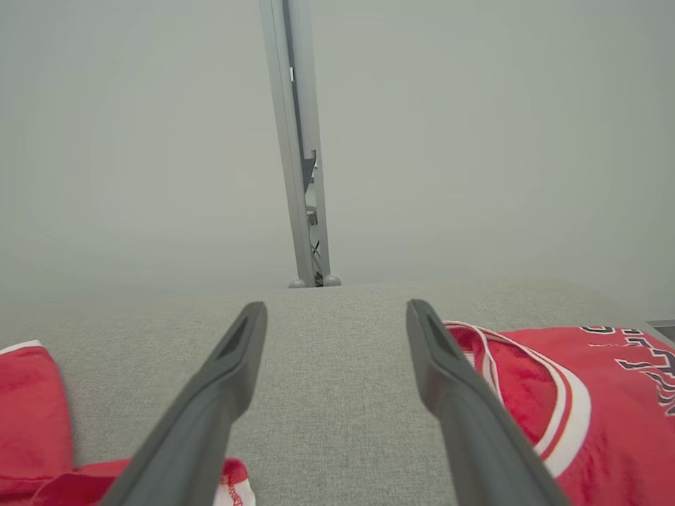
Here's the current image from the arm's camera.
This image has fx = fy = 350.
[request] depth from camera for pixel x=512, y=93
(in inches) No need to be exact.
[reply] Looks like 25 inches.
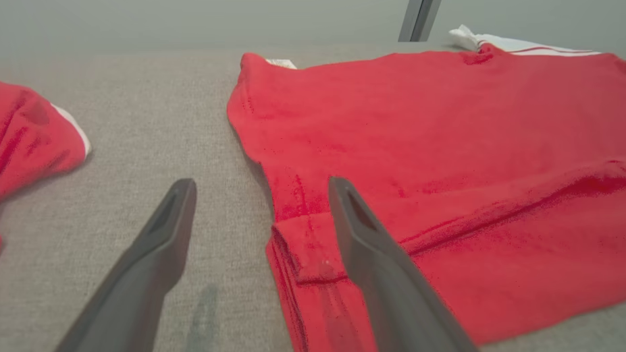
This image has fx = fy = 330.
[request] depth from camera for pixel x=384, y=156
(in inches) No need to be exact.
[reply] Looks like 8 inches.
